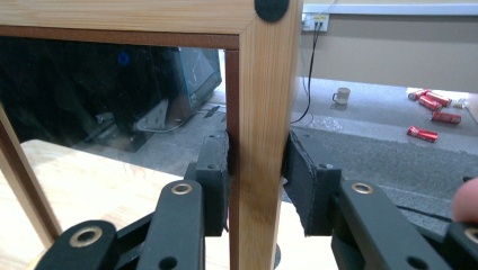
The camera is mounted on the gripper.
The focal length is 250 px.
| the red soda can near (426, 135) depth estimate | 141.3cm. |
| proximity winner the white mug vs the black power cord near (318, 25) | The black power cord. |
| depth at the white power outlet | 123.1cm. |
